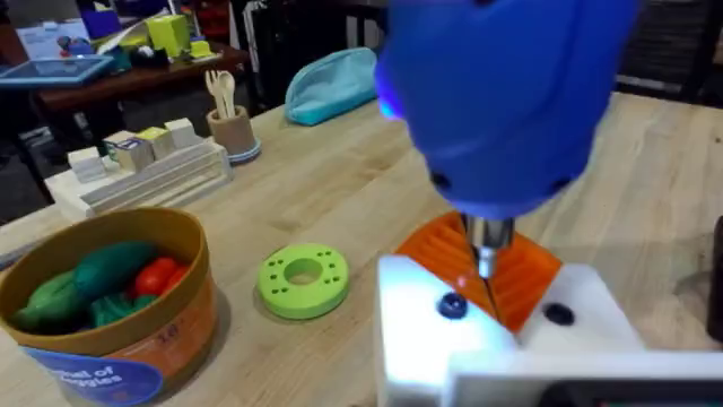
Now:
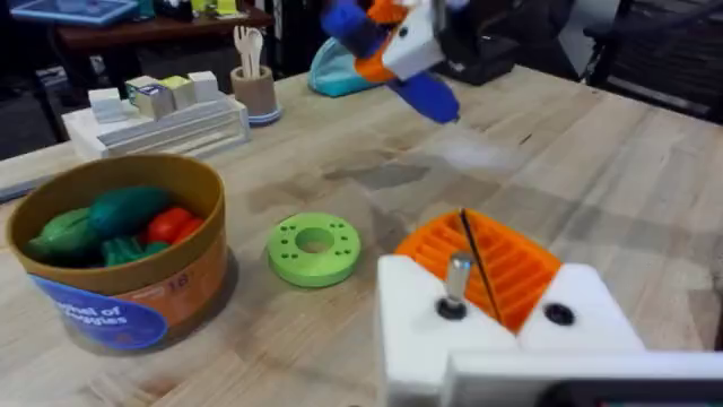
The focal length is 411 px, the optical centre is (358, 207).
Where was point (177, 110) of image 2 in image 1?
[157, 160]
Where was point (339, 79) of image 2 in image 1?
[314, 108]
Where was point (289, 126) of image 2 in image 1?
[270, 159]
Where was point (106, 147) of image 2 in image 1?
[90, 206]
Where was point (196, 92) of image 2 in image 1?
[173, 140]
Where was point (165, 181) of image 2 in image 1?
[148, 233]
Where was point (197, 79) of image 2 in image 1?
[173, 128]
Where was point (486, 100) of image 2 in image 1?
hidden
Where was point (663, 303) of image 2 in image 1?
[653, 288]
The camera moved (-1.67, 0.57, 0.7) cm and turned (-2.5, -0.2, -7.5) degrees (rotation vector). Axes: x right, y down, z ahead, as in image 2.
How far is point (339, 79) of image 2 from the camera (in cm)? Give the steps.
Same point in image 1: (314, 108)
Lens distortion: small
Without the rotation = (314, 108) rotated by (2.5, 0.2, 7.5) degrees = (330, 84)
Parallax in x = 330 - 339 = -9 px, too small to triangulate
Depth by eye ≈ 69.8 cm
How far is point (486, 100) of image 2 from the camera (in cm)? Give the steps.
Same point in image 1: hidden, so can't triangulate
Depth by eye ≈ 75.2 cm
